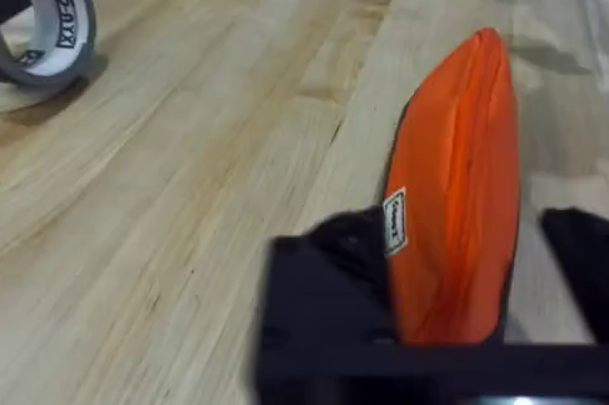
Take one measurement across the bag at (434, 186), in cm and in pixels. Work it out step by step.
Physical size ≈ 7.5 cm
Opposite edges: (385, 186), (519, 186)
Size in pixels = 519 - 385 = 134 px
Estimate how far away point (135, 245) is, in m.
0.268
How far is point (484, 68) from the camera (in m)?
0.254
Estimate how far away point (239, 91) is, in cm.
37.3
